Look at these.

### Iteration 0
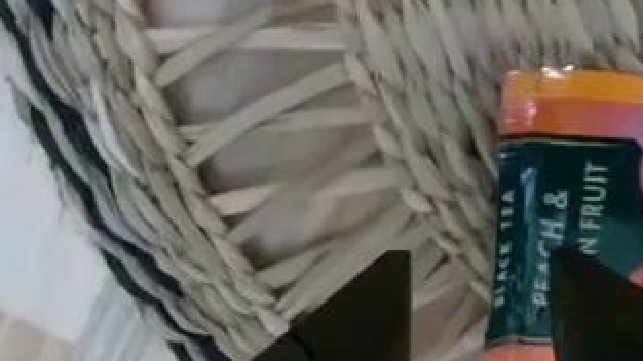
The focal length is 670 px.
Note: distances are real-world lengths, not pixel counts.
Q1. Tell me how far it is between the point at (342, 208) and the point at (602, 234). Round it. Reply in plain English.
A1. Just about 2 in.


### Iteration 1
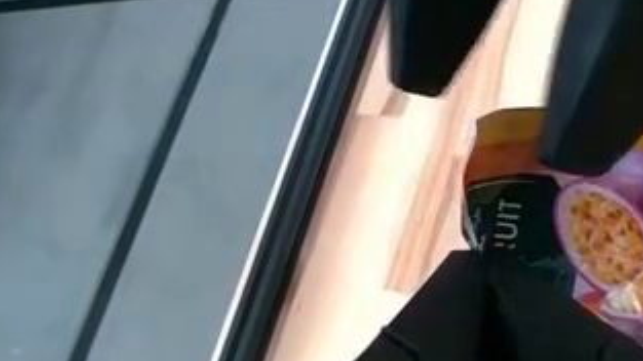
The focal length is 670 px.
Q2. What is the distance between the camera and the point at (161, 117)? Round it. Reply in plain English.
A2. 84 in.

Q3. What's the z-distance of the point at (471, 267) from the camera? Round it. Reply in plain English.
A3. Depth: 4 in.

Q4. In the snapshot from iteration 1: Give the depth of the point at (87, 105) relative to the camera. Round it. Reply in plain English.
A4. I'd say 96 in.

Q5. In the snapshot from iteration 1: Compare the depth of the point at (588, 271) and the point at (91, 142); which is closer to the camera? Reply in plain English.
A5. It's the point at (588, 271).


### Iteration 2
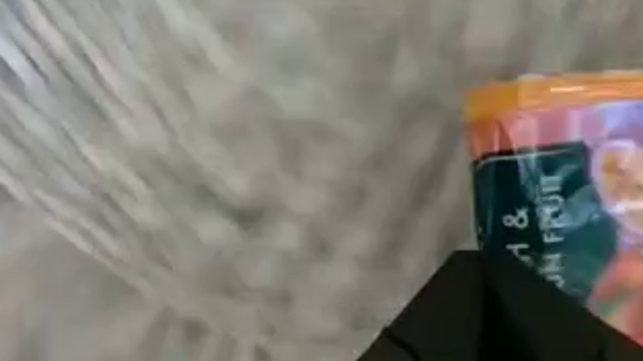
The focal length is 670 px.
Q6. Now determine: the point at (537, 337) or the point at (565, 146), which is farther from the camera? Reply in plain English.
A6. the point at (565, 146)

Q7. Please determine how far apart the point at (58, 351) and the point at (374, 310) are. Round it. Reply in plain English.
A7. 2 in


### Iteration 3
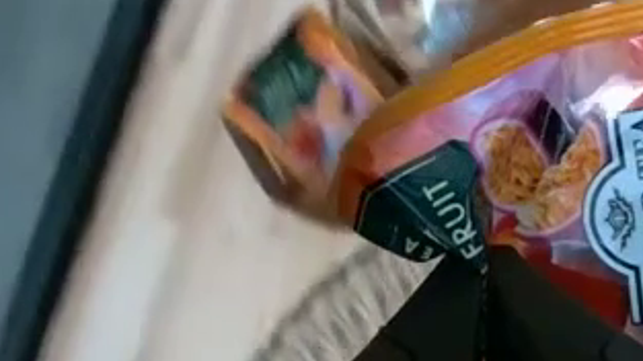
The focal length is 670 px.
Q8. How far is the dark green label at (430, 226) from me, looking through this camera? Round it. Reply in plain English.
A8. Around 4 in.

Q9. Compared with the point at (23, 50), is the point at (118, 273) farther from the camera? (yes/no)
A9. No.

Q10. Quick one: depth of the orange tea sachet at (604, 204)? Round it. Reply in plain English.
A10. Depth: 4 in.

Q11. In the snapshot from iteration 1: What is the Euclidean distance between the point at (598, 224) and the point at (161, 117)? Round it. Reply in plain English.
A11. approx 83 in

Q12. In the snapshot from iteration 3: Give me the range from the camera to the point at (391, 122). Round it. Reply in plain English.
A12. Roughly 4 in.

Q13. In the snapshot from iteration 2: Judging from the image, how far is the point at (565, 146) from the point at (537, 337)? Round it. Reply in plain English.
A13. I'd say 2 in.

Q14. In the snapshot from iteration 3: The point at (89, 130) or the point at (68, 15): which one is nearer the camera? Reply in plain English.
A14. The point at (89, 130) is in front.

